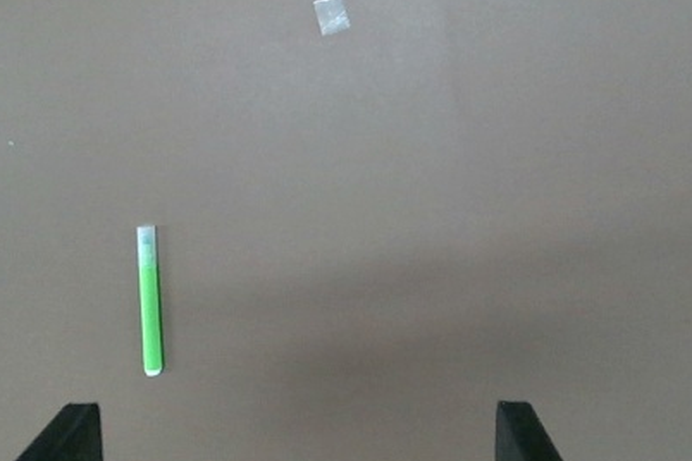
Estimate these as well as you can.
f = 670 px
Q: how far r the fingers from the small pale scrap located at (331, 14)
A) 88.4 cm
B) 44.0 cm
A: B
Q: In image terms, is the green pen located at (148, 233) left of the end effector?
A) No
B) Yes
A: B
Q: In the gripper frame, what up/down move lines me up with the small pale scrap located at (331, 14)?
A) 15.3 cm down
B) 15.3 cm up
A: B
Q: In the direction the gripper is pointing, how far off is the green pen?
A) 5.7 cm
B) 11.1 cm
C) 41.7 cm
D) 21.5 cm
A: C
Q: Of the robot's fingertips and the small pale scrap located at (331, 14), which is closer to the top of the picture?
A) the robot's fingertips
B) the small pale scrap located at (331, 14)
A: B
